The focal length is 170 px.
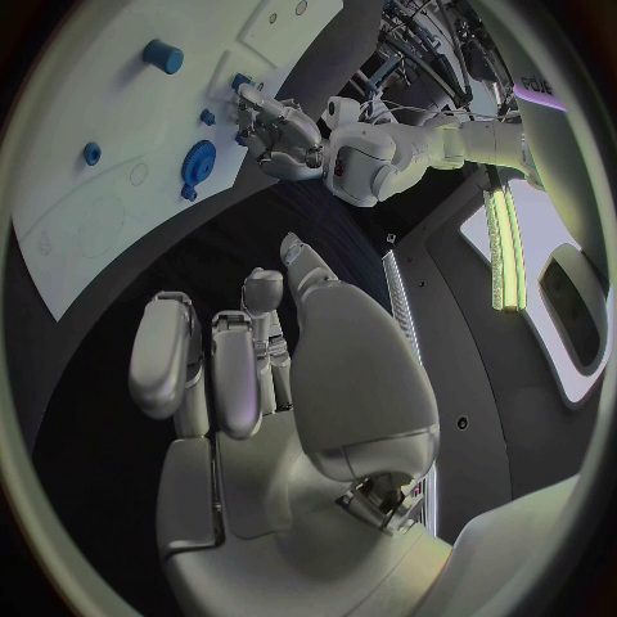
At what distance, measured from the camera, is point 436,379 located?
1194 millimetres

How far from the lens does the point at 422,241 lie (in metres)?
2.11

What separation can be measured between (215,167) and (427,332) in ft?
6.29

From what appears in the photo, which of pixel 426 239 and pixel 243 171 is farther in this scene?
pixel 426 239

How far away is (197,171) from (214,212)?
202 millimetres

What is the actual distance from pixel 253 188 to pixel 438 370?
1.71m

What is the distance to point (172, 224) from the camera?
25.0cm

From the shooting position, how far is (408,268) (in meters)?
2.13

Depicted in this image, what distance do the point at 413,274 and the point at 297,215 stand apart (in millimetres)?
1624

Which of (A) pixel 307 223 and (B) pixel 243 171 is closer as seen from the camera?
(B) pixel 243 171

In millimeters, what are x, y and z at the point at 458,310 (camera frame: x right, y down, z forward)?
(1501, 13, 1276)

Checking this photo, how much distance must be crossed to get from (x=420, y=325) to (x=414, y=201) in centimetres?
177.1

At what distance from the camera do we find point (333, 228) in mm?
1894

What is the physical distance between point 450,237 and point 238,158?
2.53 metres

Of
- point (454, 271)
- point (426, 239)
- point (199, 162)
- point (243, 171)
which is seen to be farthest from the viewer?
point (426, 239)

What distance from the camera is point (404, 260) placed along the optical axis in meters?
2.26

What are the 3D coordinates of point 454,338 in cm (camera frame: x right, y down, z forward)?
(137.3, 21.8, 120.7)

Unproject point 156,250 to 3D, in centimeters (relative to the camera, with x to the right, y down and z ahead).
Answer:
(-26.8, -8.6, 24.2)

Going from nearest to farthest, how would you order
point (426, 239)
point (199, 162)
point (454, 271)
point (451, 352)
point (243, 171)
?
point (199, 162) → point (243, 171) → point (451, 352) → point (454, 271) → point (426, 239)

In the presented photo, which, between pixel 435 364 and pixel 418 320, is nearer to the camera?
pixel 435 364

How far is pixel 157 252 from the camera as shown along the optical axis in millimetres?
250

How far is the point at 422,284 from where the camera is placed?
5.918ft

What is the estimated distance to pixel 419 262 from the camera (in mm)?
1982
